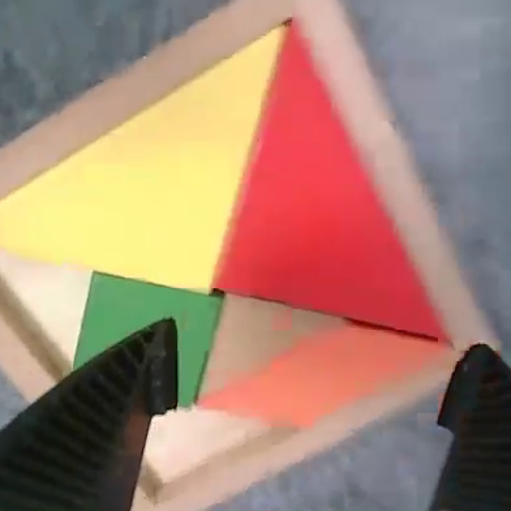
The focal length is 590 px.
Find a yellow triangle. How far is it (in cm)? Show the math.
Pixel: (137, 206)
Opposite edges: (113, 130), (210, 285)
Size in pixels = √((210 − 113)² + (285 − 130)²) = 183 px
Physical size ≈ 4.6 cm
Distance from the camera = focal length × physical size / size in pixels = 590 × 4.6 / 183 = 14.8 cm
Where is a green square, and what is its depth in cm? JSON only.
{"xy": [123, 305], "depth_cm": 15.6}
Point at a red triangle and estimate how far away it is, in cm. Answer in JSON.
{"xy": [310, 243], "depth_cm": 15.2}
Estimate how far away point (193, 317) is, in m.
0.157
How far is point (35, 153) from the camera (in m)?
0.144
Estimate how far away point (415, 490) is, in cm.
18.9
